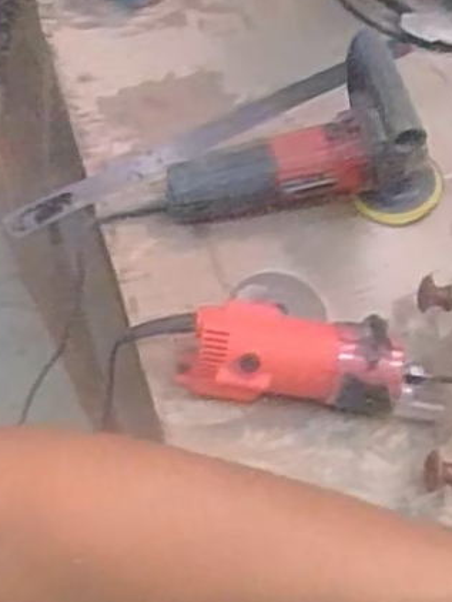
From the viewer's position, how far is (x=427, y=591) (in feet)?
1.07

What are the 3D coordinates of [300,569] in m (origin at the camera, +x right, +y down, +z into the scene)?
(0.027, 0.099, 0.322)

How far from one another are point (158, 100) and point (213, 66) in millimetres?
74

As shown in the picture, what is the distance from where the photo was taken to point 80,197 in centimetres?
83.4

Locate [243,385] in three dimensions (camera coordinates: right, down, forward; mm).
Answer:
(13, 68, 702)

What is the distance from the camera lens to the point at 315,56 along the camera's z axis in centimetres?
97.4

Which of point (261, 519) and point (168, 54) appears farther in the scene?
point (168, 54)

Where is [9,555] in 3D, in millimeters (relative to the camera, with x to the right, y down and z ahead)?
(-73, 85, 290)

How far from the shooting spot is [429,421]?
2.393 feet

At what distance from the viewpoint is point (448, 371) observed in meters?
0.74

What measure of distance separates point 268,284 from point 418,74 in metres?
0.36

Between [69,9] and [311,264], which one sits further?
[69,9]

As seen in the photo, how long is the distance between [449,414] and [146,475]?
18.45 inches

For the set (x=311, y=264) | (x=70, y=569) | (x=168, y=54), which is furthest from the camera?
(x=168, y=54)

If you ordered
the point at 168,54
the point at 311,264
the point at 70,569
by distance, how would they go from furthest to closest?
1. the point at 168,54
2. the point at 311,264
3. the point at 70,569

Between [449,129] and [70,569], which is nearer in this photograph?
[70,569]

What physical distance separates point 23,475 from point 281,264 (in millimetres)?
546

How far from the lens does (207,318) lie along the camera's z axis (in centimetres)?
70.2

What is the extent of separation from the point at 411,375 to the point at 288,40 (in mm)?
448

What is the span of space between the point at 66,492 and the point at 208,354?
40.7 centimetres

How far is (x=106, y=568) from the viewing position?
0.991 ft

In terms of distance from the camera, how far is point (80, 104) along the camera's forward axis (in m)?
0.89

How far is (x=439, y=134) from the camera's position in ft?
3.15
